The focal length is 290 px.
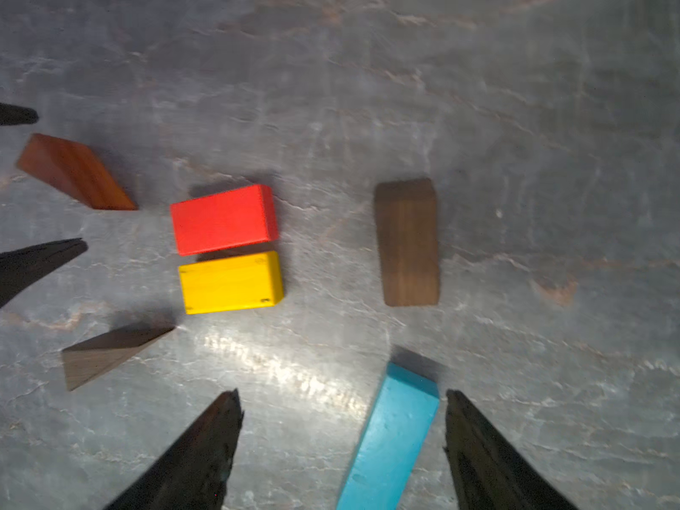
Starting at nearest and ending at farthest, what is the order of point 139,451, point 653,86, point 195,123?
point 653,86 → point 195,123 → point 139,451

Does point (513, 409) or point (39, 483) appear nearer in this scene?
point (513, 409)

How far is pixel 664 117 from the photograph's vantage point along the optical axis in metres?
0.130

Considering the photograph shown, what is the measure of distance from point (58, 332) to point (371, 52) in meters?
0.284

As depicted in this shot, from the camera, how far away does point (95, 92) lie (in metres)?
0.185

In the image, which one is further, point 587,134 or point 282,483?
point 282,483

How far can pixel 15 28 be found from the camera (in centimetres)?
19.3

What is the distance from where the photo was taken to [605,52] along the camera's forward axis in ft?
0.430

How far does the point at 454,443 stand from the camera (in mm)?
89

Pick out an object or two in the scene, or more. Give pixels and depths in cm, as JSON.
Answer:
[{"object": "teal bar", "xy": [395, 436], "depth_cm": 15.4}, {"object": "brown block", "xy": [407, 242], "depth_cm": 14.2}]

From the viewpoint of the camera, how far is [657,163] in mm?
132

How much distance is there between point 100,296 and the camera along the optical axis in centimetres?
20.1

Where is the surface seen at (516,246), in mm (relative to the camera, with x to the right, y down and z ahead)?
(89, -4, 147)

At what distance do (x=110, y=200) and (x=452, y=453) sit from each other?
216 mm

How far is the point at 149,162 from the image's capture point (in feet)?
0.599

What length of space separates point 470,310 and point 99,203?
0.220m

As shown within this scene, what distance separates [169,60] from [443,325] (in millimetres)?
220

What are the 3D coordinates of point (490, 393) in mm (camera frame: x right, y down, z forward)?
(81, 69, 157)
